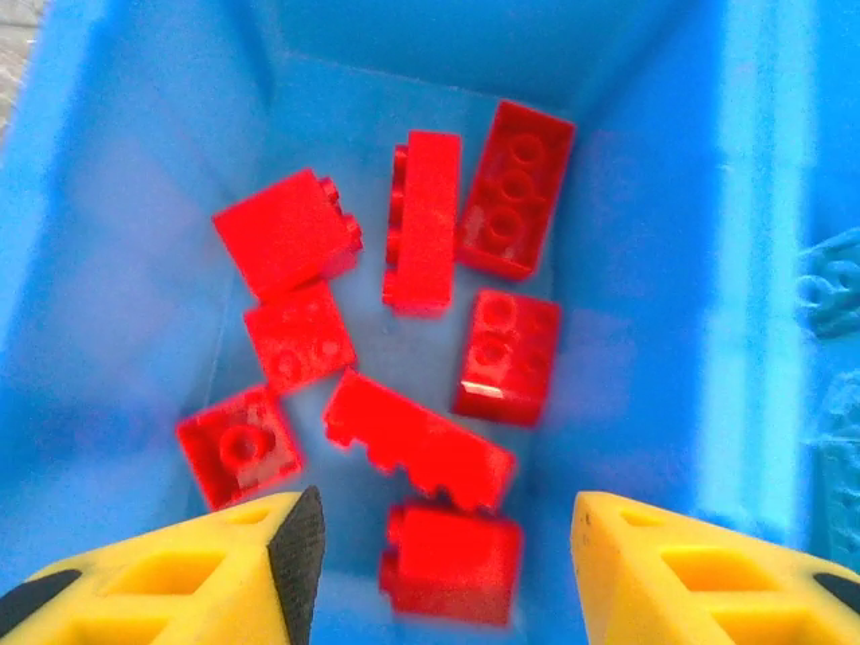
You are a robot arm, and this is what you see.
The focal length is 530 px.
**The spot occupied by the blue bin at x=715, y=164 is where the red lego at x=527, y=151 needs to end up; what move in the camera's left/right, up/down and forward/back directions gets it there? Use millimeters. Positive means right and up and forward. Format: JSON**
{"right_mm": 27, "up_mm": -32, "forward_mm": -90}

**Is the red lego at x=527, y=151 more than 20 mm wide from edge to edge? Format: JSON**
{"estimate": true}

